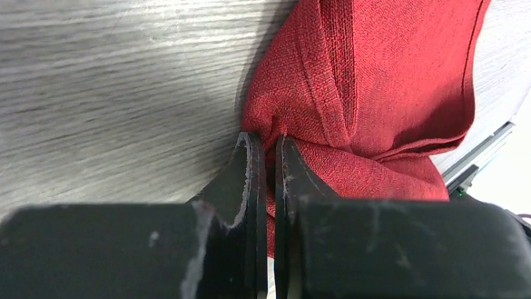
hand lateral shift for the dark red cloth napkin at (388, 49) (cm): right: 6
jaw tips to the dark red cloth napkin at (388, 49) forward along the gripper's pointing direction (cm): 6
